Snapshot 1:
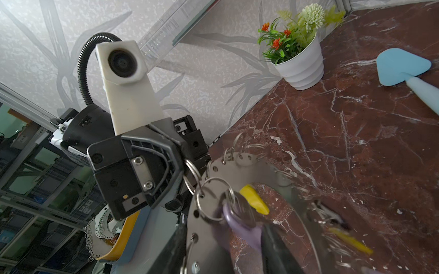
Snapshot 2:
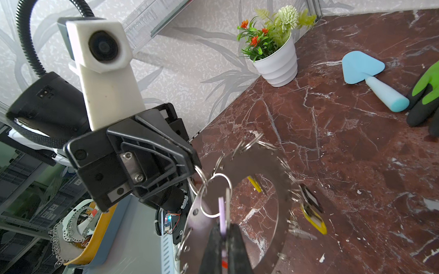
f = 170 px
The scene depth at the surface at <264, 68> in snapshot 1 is 68.9 cm.
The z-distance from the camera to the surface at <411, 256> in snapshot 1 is 21.4 cm.
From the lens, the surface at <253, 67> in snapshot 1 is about 68.0 cm away.
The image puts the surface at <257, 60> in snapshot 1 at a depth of 67.1 cm.
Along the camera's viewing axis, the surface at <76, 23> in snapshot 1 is 52.0 cm out.
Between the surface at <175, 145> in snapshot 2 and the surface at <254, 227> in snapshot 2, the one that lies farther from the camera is the surface at <254, 227> in snapshot 2.
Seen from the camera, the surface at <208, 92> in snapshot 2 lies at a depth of 72.5 cm.
